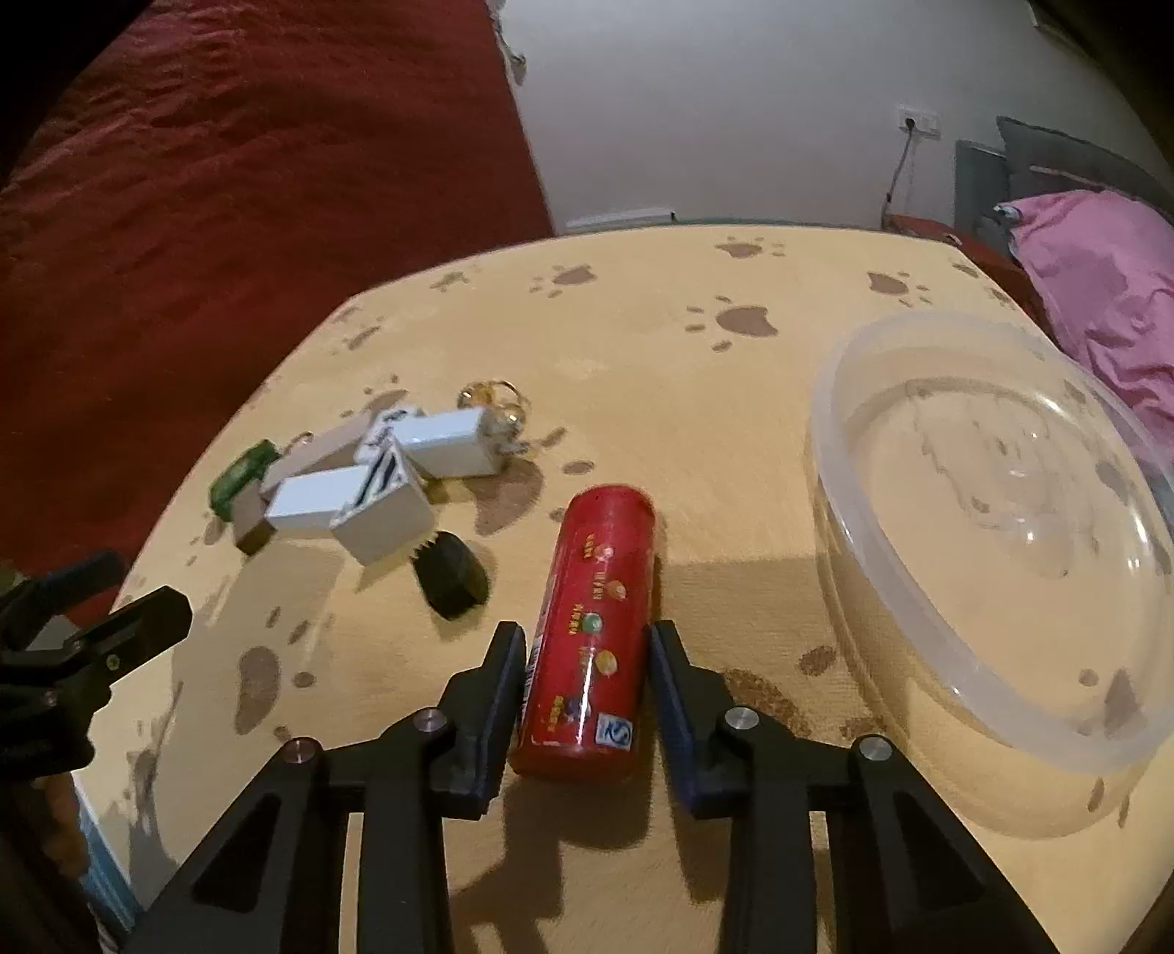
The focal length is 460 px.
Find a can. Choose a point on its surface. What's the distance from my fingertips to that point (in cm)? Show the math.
Where the fingertips would meet: at (593, 643), depth ≈ 12.9 cm
Can: at (588, 654), depth ≈ 10.6 cm
Ahead = object depth − fingertip depth = 10.6 − 12.9 = -2.3 cm
Right of the fingertips ≈ -0.1 cm
Down from the fingertips ≈ -0.4 cm
Total distance = √(ahead² + right² + down²) = √((-2.3)² + (-0.1)² + (-0.4)²) = 2.3 cm
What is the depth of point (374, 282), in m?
0.610
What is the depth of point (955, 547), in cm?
13.1
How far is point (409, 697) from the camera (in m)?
0.146
